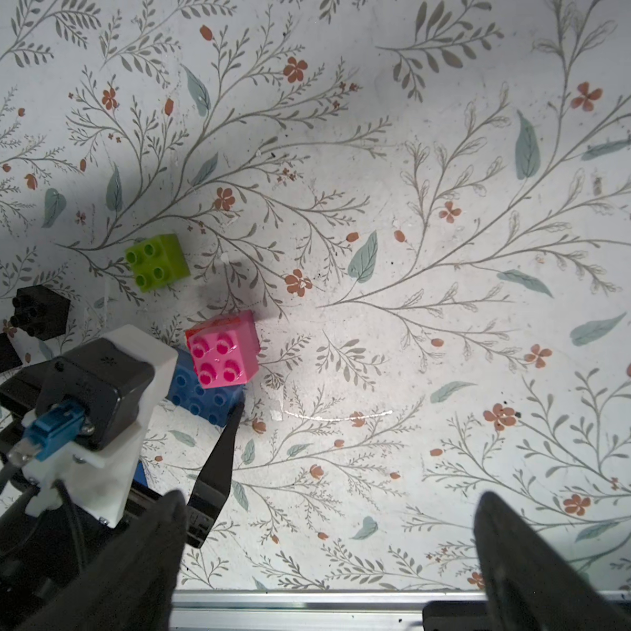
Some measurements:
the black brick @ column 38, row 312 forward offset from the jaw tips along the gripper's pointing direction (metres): 0.186
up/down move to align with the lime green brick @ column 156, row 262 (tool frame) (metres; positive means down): -0.003
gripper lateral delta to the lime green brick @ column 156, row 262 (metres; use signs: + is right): -0.129
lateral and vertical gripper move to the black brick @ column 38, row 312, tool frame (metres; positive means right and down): [-0.238, 0.040]
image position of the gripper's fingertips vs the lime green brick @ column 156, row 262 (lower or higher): lower
